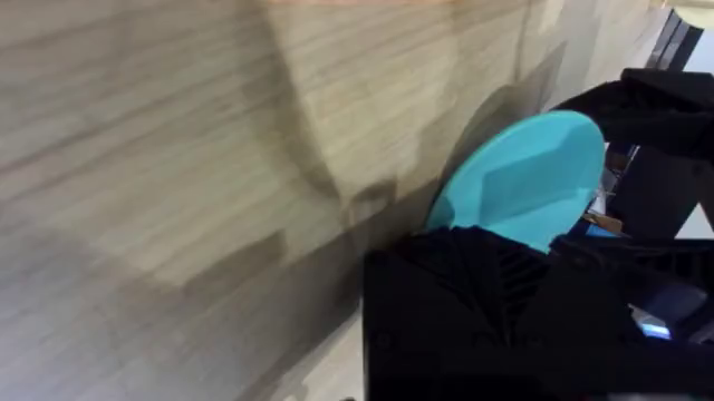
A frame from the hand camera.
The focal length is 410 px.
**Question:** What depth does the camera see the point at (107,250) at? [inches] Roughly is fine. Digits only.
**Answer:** 3

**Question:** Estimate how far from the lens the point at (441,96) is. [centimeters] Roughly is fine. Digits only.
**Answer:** 15

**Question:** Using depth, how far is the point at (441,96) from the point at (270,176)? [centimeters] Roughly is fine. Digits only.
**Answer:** 8

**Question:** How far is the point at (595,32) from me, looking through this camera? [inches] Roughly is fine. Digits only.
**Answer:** 13

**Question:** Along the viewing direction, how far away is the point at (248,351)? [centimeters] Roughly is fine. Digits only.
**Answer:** 12

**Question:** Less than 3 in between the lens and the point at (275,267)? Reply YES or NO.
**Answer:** NO

